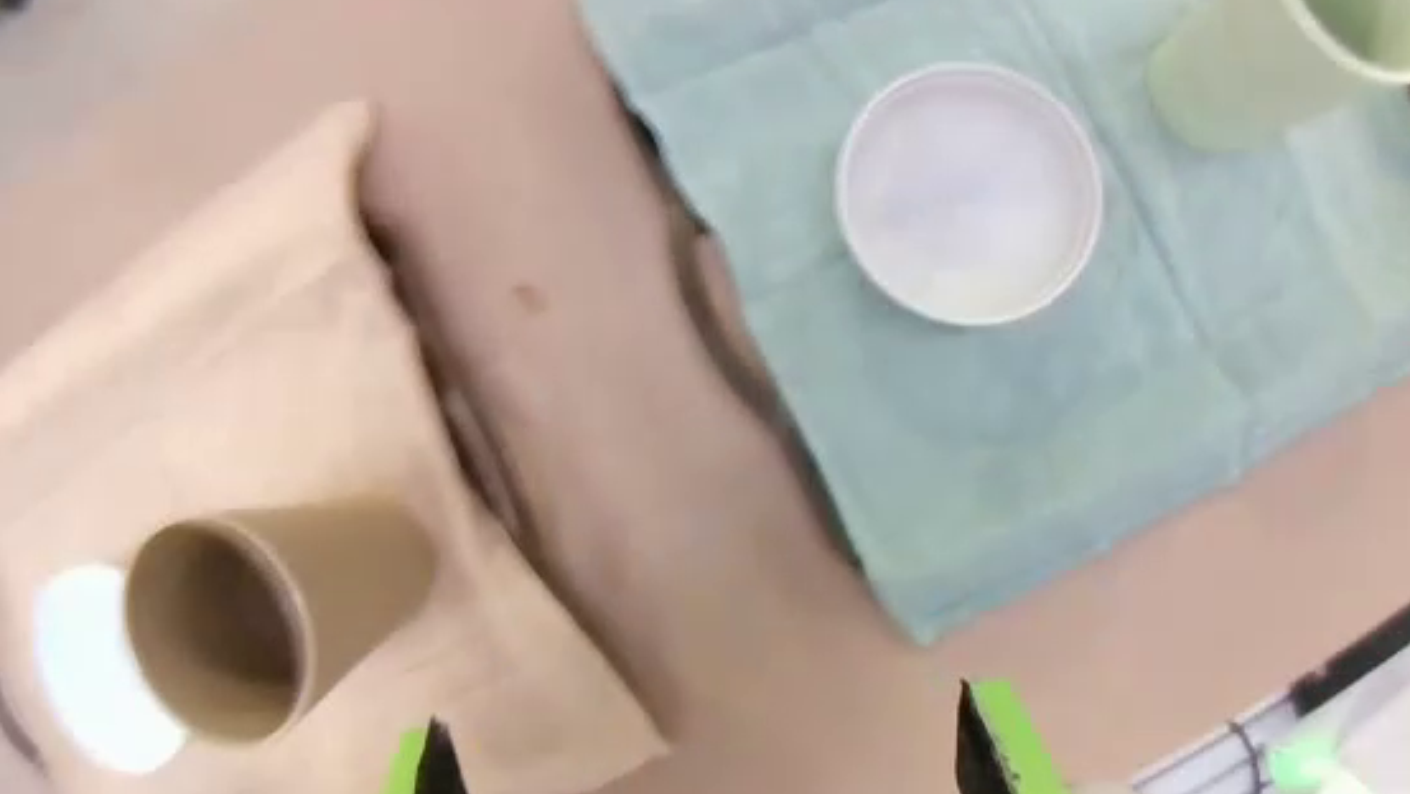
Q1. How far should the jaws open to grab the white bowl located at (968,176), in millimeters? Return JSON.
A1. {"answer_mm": 116}

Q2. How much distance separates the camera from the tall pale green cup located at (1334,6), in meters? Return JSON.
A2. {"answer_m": 0.335}

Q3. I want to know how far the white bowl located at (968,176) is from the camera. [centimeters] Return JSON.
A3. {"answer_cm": 41.2}

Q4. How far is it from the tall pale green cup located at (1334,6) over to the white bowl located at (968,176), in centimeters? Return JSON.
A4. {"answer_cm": 19.3}

